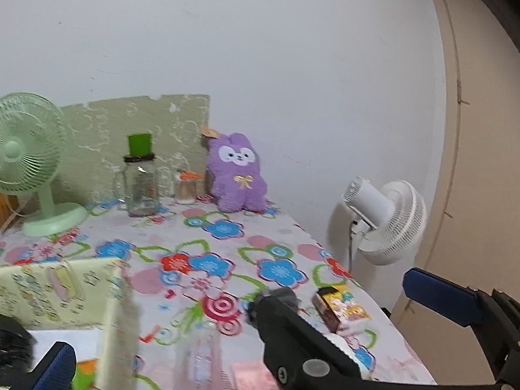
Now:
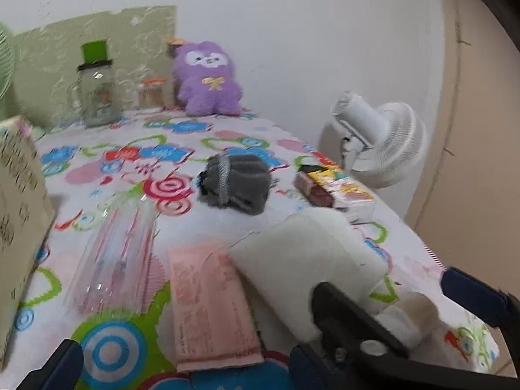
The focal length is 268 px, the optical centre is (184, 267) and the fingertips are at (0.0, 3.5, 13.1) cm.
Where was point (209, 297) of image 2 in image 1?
out of view
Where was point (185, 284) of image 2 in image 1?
out of view
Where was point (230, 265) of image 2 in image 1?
[273, 379]
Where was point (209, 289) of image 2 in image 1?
out of view
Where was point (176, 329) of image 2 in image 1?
out of view
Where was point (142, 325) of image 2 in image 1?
out of view
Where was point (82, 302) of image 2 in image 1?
out of view
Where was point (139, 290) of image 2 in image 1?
out of view
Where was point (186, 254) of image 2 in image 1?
[245, 371]
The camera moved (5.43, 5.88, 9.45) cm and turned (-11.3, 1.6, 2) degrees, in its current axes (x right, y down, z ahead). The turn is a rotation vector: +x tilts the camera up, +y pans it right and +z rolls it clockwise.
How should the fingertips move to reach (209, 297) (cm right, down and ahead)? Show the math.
Match in image 1: out of view, so can't triangulate
Depth ~ 13.8 cm
Right of the camera = (x - centre x) * depth / focal length = (209 - 184) * 13.8 / 268 = 1.3 cm
Down from the camera = (y - centre y) * depth / focal length = (297 - 267) * 13.8 / 268 = 1.5 cm
Offset = (right, down, depth) - fingertips = (1.3, 1.5, 13.8) - (0.0, 3.5, 13.1) = (1.3, -2.0, 0.7) cm
Between the fingers? maybe
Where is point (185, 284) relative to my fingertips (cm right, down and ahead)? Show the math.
Match in image 1: out of view, so can't triangulate
Depth ~ 14.6 cm
Right of the camera = (x - centre x) * depth / focal length = (185 - 184) * 14.6 / 268 = 0.1 cm
Down from the camera = (y - centre y) * depth / focal length = (284 - 267) * 14.6 / 268 = 0.9 cm
Offset = (right, down, depth) - fingertips = (0.1, 0.9, 14.6) - (0.0, 3.5, 13.1) = (0.1, -2.6, 1.5) cm
Between the fingers? no
